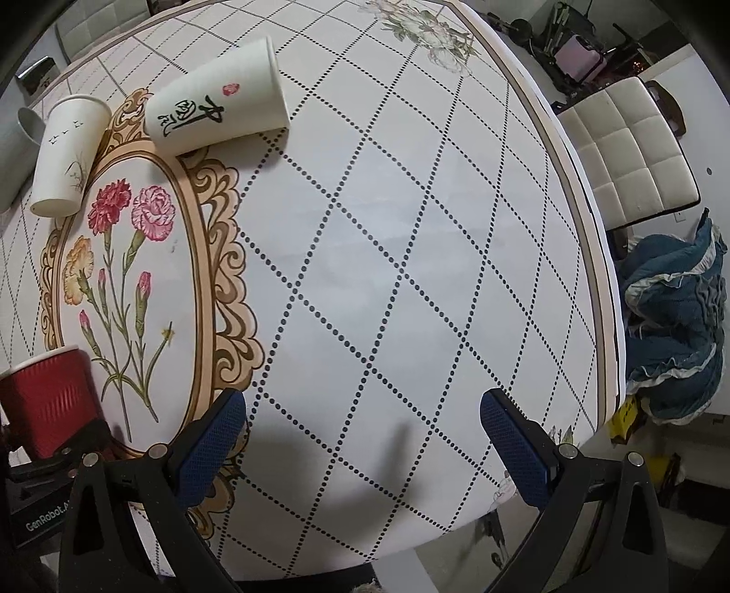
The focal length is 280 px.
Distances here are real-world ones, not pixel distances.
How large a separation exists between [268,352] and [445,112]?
244 millimetres

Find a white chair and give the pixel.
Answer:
(629,154)

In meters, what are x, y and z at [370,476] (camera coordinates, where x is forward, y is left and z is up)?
(0.169, -0.006, -0.114)

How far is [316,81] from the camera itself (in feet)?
0.583

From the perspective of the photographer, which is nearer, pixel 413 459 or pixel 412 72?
pixel 413 459

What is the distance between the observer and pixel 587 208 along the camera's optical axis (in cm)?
23.0

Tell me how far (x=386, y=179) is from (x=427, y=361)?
0.420 ft

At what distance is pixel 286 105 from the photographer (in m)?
0.172

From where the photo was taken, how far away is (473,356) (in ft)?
0.618

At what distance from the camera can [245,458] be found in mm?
154

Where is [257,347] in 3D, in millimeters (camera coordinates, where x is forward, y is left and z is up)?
(161, 63, -23)

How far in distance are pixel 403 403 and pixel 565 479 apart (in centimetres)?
13.0

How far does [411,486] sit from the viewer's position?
0.571 feet

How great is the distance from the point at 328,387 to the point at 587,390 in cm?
26.5

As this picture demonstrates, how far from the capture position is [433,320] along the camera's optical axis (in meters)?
0.183

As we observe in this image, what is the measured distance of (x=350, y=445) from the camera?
168 millimetres

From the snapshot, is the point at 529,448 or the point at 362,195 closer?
the point at 529,448

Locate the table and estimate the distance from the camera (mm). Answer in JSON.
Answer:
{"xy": [410, 273], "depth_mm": 182}

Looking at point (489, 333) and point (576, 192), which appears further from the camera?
point (576, 192)
